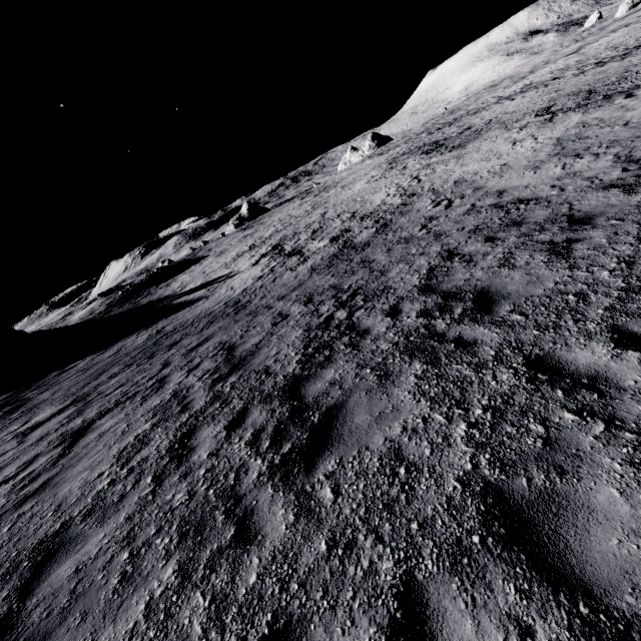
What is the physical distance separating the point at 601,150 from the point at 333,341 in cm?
1274

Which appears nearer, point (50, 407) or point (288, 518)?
point (288, 518)

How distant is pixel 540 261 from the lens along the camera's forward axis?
6.73 meters

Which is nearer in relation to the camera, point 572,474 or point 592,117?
point 572,474

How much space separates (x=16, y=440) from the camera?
9.35 meters

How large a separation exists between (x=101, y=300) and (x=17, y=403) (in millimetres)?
48205

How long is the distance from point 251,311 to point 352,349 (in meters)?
7.18

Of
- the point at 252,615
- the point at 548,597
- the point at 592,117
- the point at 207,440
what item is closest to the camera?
the point at 548,597

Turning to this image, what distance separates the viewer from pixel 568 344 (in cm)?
433

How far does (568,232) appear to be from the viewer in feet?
24.5

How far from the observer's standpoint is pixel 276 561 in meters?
3.13

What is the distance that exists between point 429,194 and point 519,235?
1106 cm

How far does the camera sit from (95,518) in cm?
476

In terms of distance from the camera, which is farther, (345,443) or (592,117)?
(592,117)

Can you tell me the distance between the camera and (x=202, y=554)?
11.5ft

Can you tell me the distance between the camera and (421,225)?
13914mm

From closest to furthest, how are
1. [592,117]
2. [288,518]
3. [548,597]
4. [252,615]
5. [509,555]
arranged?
[548,597], [509,555], [252,615], [288,518], [592,117]

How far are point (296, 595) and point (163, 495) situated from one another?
2796 millimetres

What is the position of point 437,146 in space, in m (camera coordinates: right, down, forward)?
(12.91, -19.23, 35.47)

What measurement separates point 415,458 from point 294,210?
5224cm

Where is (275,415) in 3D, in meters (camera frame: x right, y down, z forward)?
(-0.76, 1.61, 5.46)

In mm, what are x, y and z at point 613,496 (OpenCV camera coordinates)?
(2349, 1410, 2570)

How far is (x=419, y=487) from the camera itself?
3.27 m
